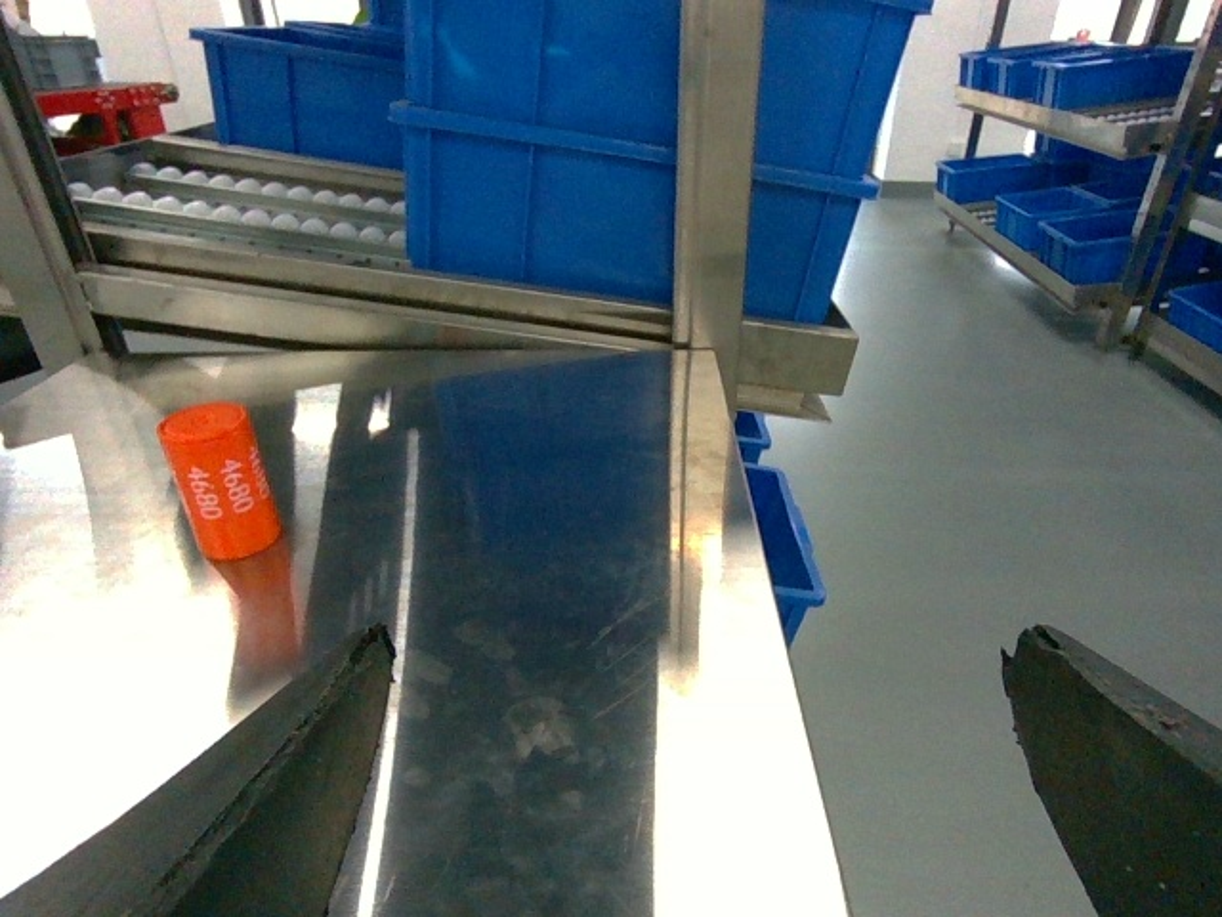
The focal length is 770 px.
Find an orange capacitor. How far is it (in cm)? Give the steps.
Pixel: (210, 444)
Endpoints: (196, 405), (246, 554)
Span in pixels = √((246 - 196)² + (554 - 405)²) = 157 px
Physical span ≈ 9.1 cm
Distance from the camera = focal length · physical span / span in pixels = 770 · 9.1 / 157 = 44.6 cm
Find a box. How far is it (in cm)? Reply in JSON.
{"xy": [294, 90], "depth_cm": 114.1}
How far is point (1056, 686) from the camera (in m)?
0.09
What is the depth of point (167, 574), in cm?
44.4
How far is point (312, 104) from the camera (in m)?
1.15
